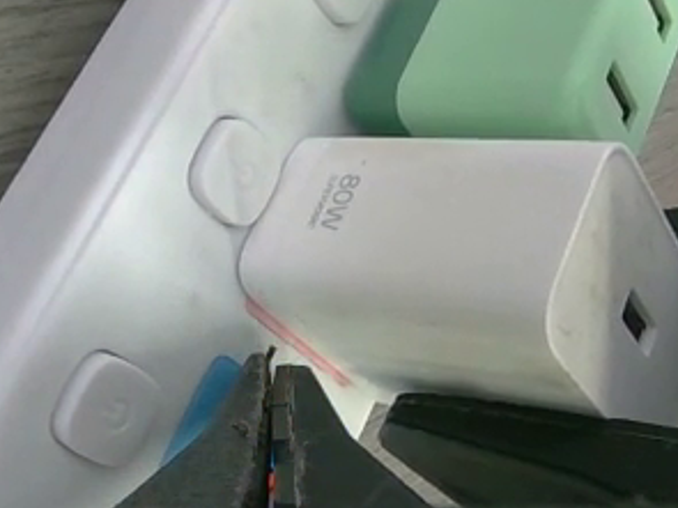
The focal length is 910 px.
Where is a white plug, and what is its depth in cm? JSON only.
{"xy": [495, 270], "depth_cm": 11.9}
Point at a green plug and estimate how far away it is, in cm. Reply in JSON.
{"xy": [527, 33], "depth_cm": 14.2}
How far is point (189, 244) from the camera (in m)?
0.14
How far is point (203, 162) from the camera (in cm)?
13.9
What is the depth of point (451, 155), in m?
0.13
